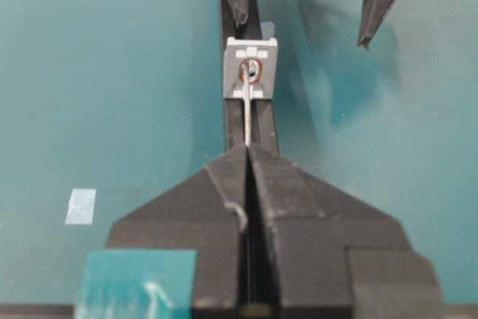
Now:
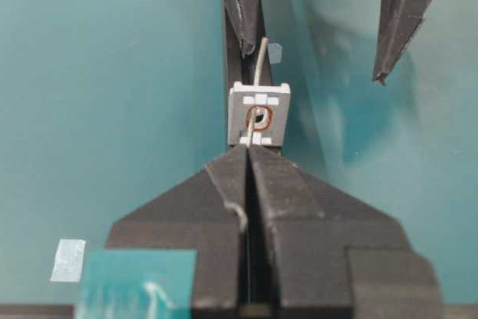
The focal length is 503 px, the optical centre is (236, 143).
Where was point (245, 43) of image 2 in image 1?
[239, 13]
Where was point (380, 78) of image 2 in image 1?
[364, 43]
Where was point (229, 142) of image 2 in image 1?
[224, 95]
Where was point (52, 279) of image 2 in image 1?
[65, 222]
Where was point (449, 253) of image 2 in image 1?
[428, 200]
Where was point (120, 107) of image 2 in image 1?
[124, 78]
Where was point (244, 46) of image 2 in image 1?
[238, 16]
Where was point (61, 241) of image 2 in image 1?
[73, 191]
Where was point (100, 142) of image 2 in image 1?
[107, 108]
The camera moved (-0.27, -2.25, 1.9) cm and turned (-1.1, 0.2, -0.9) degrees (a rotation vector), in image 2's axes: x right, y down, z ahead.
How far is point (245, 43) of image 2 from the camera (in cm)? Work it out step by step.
Same point in image 1: (239, 13)
Lens distortion: small
Corrected for the turn = (239, 13) rotated by (1.1, -0.2, 0.9) degrees = (239, 3)
Shift in y = 3 - 43 = -40 px
Pixels from centre = 3 - 143 = -140 px
Depth = (focal length * move down - pixels from centre * move ahead) / shift = (503 * (-2.25) - (-140) * 1.9) / (-40) = (-1131.75 - (-266)) / (-40) = -865.75 / (-40) = 21.6 cm
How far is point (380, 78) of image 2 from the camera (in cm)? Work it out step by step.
Same point in image 1: (364, 43)
Lens distortion: small
Corrected for the turn = (364, 43) rotated by (1.1, -0.2, 0.9) degrees = (364, 35)
Shift in y = 35 - 78 = -43 px
Pixels from centre = 35 - 143 = -108 px
Depth = (focal length * move down - pixels from centre * move ahead) / shift = (503 * (-2.25) - (-108) * 1.9) / (-43) = (-1131.75 - (-205.2)) / (-43) = -926.55 / (-43) = 21.5 cm
